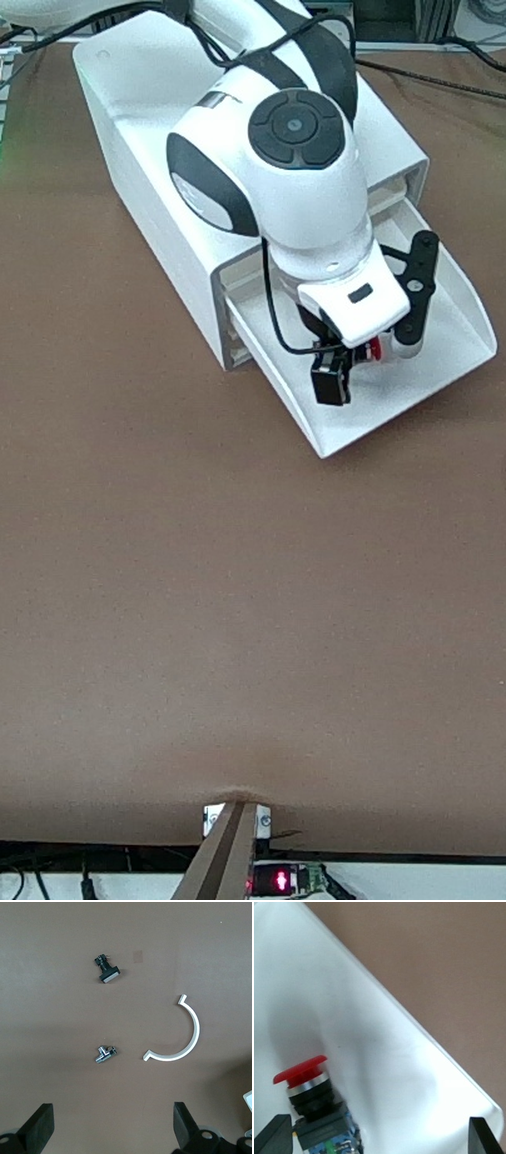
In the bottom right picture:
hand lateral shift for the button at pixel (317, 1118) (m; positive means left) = 0.048
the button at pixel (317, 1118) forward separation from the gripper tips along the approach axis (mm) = 43
